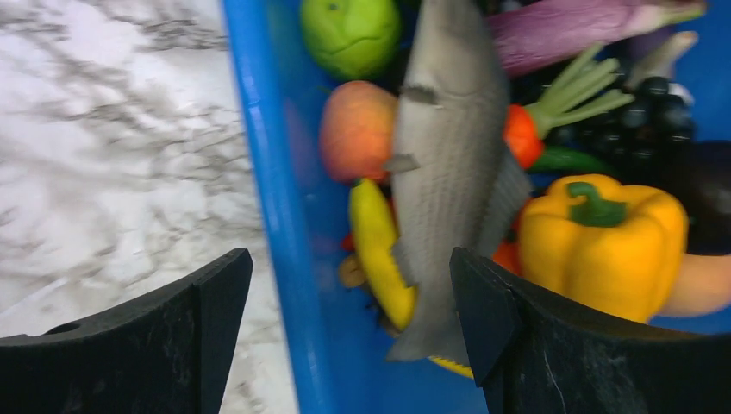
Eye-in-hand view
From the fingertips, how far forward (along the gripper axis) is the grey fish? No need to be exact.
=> about 2 inches
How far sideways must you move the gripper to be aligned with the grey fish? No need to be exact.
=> 2 inches to the right
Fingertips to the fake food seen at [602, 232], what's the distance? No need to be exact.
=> about 5 inches
